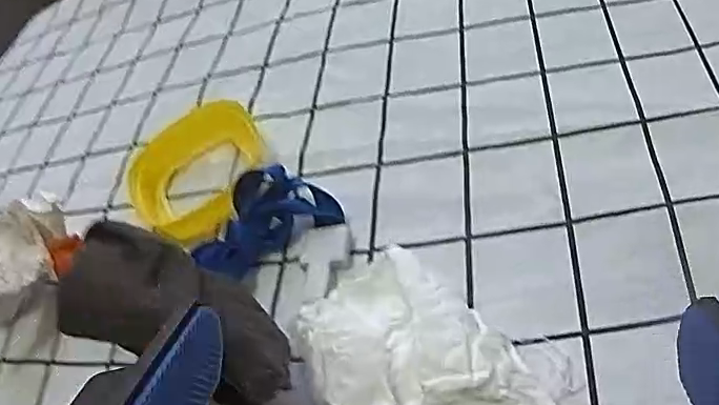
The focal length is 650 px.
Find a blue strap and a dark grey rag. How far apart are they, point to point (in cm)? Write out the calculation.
Blue strap: pixel (267, 195), depth ~ 26.0 cm
Dark grey rag: pixel (127, 280), depth ~ 18.3 cm
Gap in the image plane ~ 3.4 cm
Depth gap = 26.0 - 18.3 = 7.7 cm
Straight-line distance = sqrt(gap in the image plane**2 + depth gap**2) = sqrt(3.4**2 + 7.7**2) = 8.4 cm
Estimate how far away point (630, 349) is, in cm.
19.8
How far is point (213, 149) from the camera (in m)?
0.319
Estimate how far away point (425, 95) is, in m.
0.312
